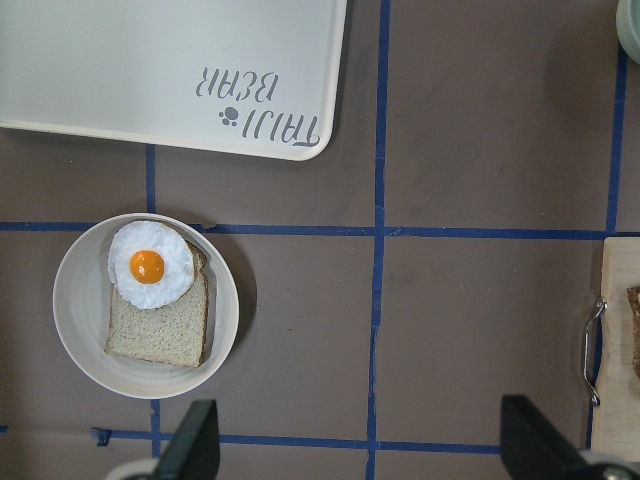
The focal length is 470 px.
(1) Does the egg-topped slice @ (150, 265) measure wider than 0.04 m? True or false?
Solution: True
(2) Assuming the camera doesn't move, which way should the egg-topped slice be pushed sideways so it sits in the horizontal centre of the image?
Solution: Right
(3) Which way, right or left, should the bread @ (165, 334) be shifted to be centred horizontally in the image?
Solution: Right
